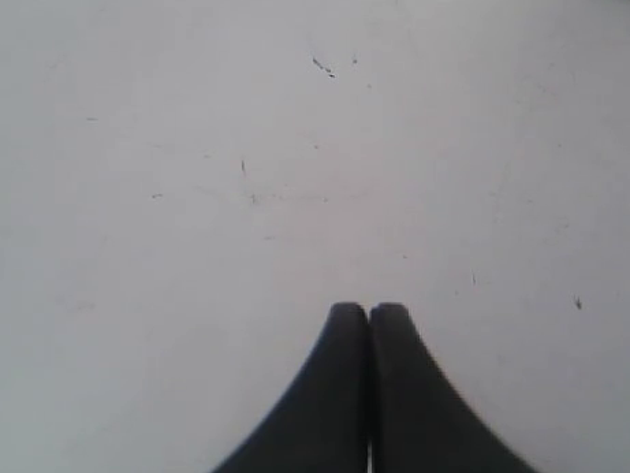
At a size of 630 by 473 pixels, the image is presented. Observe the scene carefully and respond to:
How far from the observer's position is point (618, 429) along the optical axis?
250mm

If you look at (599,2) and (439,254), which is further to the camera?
(599,2)

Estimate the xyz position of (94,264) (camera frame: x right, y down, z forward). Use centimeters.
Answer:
(-8.0, 1.0, 25.5)

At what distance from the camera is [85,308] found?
24.4cm

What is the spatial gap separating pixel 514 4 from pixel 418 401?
364mm

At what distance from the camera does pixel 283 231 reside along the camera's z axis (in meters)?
0.278

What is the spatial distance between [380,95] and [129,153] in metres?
0.125

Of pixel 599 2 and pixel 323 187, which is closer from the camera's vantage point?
pixel 323 187

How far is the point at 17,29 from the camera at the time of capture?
0.325 metres

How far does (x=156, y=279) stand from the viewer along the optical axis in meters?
0.255

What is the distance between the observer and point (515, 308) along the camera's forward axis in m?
0.273

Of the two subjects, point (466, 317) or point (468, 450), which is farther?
point (466, 317)

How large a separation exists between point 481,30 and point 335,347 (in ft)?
1.050

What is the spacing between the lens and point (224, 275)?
0.261 meters

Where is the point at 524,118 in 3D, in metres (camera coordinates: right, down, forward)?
(0.108, -0.061, 0.339)

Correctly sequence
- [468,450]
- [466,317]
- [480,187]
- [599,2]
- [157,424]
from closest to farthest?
[468,450], [157,424], [466,317], [480,187], [599,2]

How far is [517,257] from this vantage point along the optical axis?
0.289m

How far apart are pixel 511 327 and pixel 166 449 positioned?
136 mm

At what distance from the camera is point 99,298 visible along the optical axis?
0.247m

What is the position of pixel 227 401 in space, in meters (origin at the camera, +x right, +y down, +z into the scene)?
(-0.028, 0.053, 0.228)

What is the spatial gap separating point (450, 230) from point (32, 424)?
0.173 m

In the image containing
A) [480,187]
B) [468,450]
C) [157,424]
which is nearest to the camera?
[468,450]

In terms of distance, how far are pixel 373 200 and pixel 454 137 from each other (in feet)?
0.201
